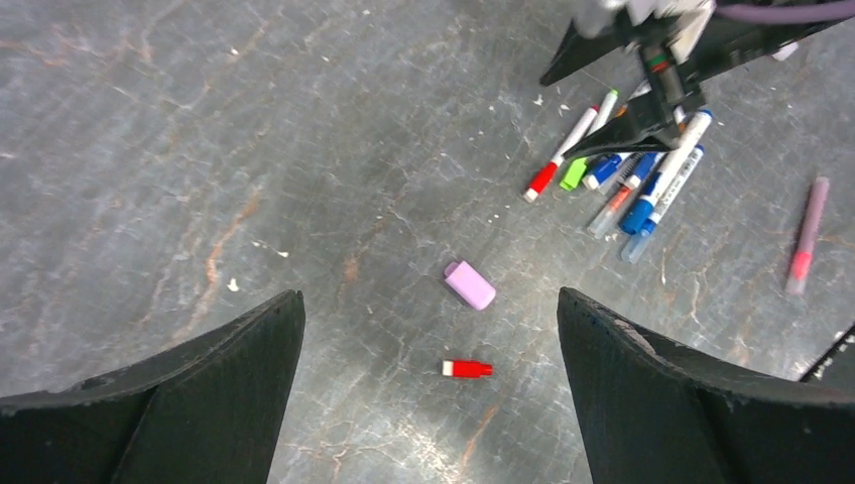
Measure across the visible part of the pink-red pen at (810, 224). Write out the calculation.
Actual size ≈ 12.0 cm
Endpoints: (793, 294), (822, 176)
Apparent size = √((822 - 793)² + (294 - 176)²) = 122 px
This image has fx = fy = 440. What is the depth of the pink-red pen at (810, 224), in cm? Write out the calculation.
Distance = focal length × actual size / apparent size = 440 × 12.0 / 122 = 43.3 cm
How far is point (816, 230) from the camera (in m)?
0.41
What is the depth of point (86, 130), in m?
0.36
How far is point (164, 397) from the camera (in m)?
0.07
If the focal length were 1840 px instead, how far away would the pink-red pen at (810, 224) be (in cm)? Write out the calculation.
Distance = focal length × actual size / apparent size = 1840 × 12.0 / 122 = 181.0 cm
